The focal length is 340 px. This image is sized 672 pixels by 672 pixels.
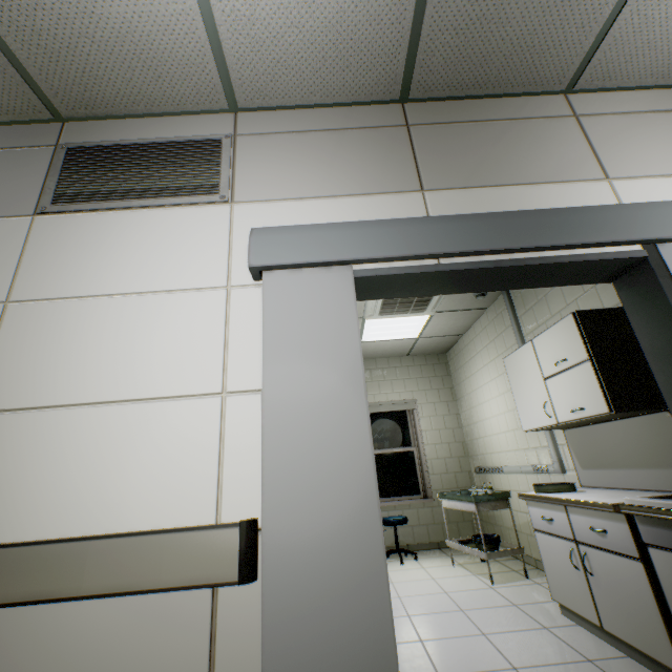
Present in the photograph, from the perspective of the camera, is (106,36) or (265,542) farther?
(106,36)

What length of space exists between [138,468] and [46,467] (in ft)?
1.13

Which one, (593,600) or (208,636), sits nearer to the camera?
(208,636)

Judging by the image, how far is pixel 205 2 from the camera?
5.03 ft

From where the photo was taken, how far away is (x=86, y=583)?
109 cm

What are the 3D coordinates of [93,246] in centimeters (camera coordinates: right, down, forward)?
(-118, -44, 164)

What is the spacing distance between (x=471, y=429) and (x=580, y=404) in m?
3.32

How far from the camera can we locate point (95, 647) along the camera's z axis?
1.07m

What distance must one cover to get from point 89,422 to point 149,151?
147cm

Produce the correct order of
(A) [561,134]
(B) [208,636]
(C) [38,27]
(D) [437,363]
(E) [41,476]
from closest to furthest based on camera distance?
1. (B) [208,636]
2. (E) [41,476]
3. (C) [38,27]
4. (A) [561,134]
5. (D) [437,363]

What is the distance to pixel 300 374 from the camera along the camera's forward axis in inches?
51.7

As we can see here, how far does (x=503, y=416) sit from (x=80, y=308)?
4.85 metres

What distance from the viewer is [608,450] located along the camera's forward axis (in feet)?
9.54

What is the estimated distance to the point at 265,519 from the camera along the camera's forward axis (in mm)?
1125

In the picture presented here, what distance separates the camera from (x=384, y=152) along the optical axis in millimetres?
1878

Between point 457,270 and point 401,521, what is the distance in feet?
15.1

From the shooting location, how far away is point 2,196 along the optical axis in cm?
176

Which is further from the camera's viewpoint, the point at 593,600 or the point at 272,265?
the point at 593,600

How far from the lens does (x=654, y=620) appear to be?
6.44 feet

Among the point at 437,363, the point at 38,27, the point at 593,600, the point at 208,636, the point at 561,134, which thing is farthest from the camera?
the point at 437,363

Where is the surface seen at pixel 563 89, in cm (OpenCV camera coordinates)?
(137, -148, 202)

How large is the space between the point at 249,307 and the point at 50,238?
109 centimetres

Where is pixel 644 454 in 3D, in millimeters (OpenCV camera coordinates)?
(2361, 905, 2574)
